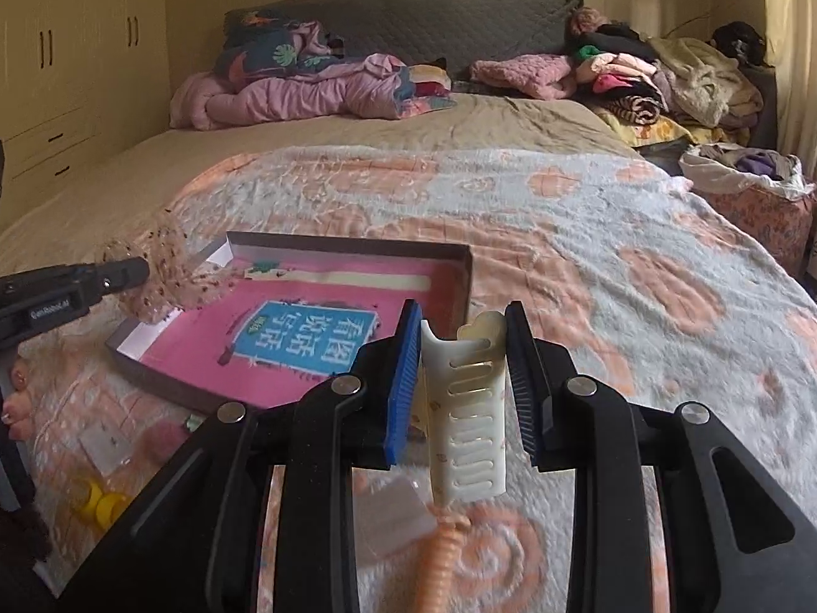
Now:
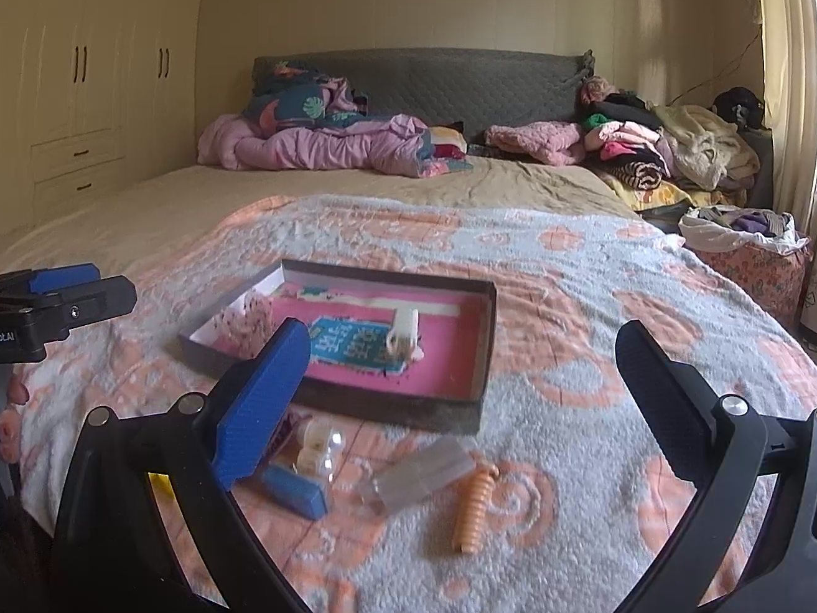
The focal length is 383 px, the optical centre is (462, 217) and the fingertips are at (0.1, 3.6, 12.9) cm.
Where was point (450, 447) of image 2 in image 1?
[405, 495]
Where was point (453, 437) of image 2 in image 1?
[414, 476]
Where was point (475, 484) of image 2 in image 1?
[437, 546]
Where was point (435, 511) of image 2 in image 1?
[391, 572]
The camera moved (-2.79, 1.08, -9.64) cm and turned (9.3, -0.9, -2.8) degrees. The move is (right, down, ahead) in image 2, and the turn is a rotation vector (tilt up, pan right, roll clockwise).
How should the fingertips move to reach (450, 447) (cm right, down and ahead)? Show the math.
In image 1: (405, 495)
Lens distortion: too large to triangulate
Depth by eye ≈ 23.5 cm
Right of the camera ≈ -0.9 cm
Down from the camera ≈ 16.2 cm
Offset = (right, down, depth) - fingertips = (-0.9, 16.2, 23.5) - (0.1, 3.6, 12.9) = (-1.0, 12.6, 10.6) cm
Between the fingers? no
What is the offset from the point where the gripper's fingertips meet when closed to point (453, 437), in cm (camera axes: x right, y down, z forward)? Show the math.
In image 1: (414, 476)
Lens distortion: too large to triangulate
Depth by eye ≈ 26.7 cm
Right of the camera ≈ -0.7 cm
Down from the camera ≈ 17.3 cm
Offset = (right, down, depth) - fingertips = (-0.7, 17.3, 26.7) - (0.1, 3.6, 12.9) = (-0.8, 13.7, 13.8) cm
Between the fingers? no
